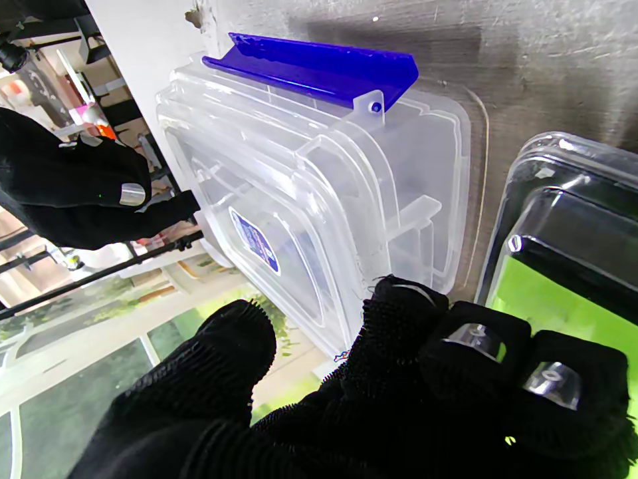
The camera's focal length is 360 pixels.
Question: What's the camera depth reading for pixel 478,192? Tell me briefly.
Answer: Around 16.5 centimeters.

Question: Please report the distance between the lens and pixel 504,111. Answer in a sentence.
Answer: It's 13.7 centimeters away.

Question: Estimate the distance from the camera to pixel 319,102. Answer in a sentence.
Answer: That's 14.8 centimeters.

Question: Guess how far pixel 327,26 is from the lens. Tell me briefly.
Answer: 19.7 centimeters.

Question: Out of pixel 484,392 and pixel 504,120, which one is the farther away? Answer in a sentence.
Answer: The more distant is pixel 504,120.

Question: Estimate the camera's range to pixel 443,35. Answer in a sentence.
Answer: I'd say 14.4 centimeters.

